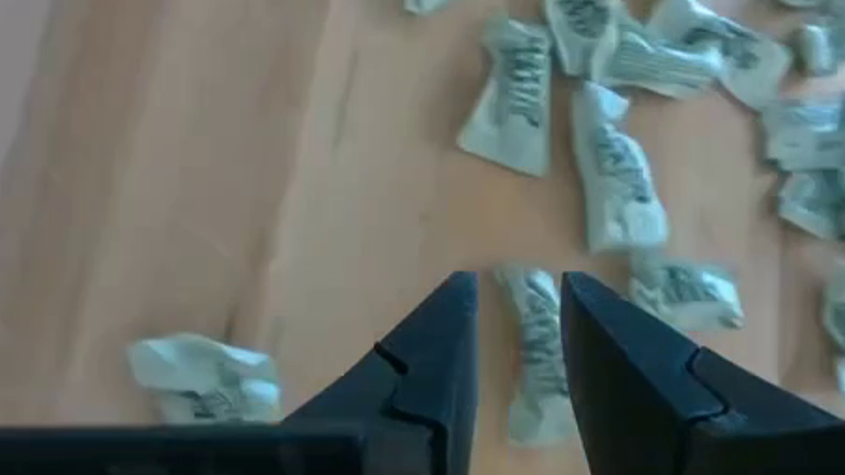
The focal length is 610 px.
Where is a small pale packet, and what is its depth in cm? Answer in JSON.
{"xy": [210, 380], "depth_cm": 15.9}
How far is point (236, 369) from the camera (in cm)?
15.9
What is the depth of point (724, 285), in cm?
21.1
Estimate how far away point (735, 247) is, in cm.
22.1
